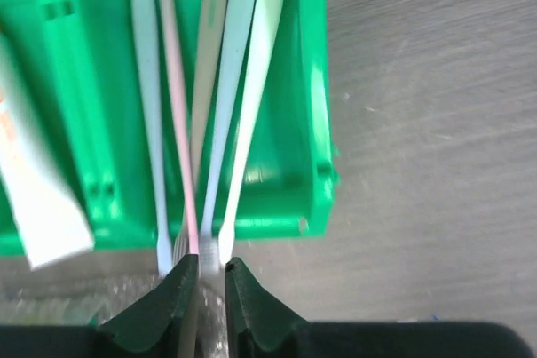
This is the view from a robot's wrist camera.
What is the projected distance from the fingertips to the white toothbrush located at x=267, y=35 along the approach direction?
14 cm
What's the distance between the gripper's fingertips and the pink toothbrush located at x=176, y=77?
14 cm
My fingers vs the white toothbrush located at x=267, y=35: how far apart, left to right?
right 3 cm
